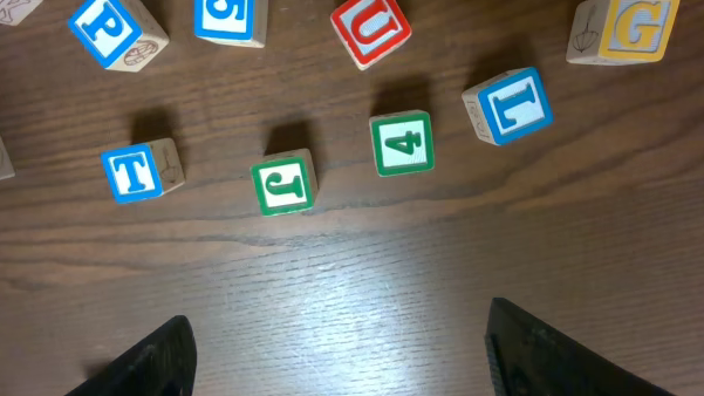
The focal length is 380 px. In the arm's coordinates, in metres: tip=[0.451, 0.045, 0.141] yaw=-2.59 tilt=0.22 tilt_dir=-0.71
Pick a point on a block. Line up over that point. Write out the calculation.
Block: at (622, 25)
Spot straight below the gripper: (346, 205)
Gap right in the picture ~ 0.129 m
Gap up in the picture ~ 0.097 m
Picture right, in the arm's axes = (cos(yaw), sin(yaw)) = (cos(-2.59), sin(-2.59)) = (-0.852, -0.524)
Picture up, in the arm's axes = (-sin(yaw), cos(yaw)) = (0.524, -0.852)
Move = gap right * picture right + gap up * picture up = 0.129 * (-0.852, -0.524) + 0.097 * (0.524, -0.852) = (-0.059, -0.150) m
Goal = tip + move = (0.451, 0.045) + (-0.059, -0.150) = (0.392, -0.105) m
Distance to move = sqrt((-0.059)**2 + (-0.150)**2) = 0.161 m
Lined up to begin with (within 0.02 m)? 0.161 >= 0.02, so no
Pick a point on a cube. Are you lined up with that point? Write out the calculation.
Cube: at (508, 107)
Spot straight below the gripper: (346, 205)
Gap right in the picture ~ 0.081 m
Gap up in the picture ~ 0.059 m
Picture right, in the arm's axes = (cos(yaw), sin(yaw)) = (cos(-2.59), sin(-2.59)) = (-0.852, -0.524)
Picture up, in the arm's axes = (-sin(yaw), cos(yaw)) = (0.524, -0.852)
Move = gap right * picture right + gap up * picture up = 0.081 * (-0.852, -0.524) + 0.059 * (0.524, -0.852) = (-0.038, -0.093) m
Goal = tip + move = (0.451, 0.045) + (-0.038, -0.093) = (0.413, -0.048) m
Distance to move = sqrt((-0.038)**2 + (-0.093)**2) = 0.100 m
Lined up (within 0.02 m)? 0.100 >= 0.02, so no
